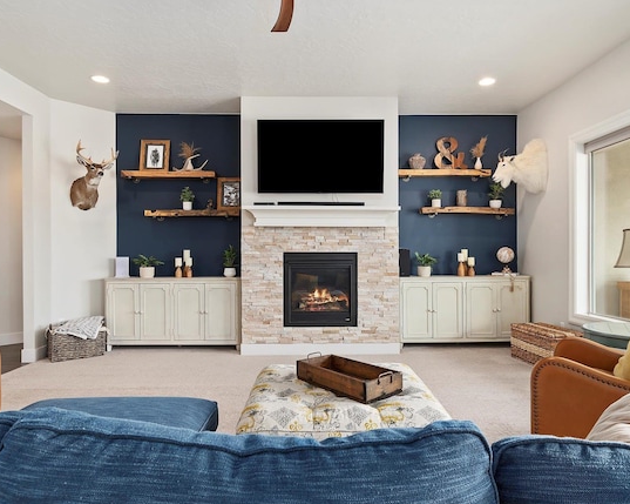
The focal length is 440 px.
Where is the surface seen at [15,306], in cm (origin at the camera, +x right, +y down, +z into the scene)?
(-369, 67, 544)

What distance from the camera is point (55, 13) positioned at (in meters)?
3.02

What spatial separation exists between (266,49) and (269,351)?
9.65 ft

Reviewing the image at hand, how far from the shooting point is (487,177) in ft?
17.4

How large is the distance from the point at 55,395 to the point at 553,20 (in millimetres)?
4602

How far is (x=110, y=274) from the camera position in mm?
5248

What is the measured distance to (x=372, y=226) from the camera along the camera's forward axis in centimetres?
471

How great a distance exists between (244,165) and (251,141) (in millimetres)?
267

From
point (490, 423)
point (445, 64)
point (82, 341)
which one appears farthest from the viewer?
point (82, 341)

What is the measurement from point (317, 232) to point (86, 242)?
2660mm

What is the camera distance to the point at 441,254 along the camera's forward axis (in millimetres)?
5352

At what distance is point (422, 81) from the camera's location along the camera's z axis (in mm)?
4264

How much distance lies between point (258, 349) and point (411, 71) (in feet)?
10.4

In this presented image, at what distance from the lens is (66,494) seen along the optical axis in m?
0.55

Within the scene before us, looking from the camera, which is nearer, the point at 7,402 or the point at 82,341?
the point at 7,402

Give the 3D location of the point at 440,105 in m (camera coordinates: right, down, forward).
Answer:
(1.43, -1.66, 4.95)

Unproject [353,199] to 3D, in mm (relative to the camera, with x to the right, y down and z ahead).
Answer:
(424, -575, 4771)

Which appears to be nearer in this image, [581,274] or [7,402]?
[7,402]

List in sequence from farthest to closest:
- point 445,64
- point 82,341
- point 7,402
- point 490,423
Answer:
point 82,341, point 445,64, point 7,402, point 490,423

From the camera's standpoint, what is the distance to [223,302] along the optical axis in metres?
4.90

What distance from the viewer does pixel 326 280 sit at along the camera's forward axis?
15.8 ft

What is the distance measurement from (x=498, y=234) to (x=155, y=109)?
434cm
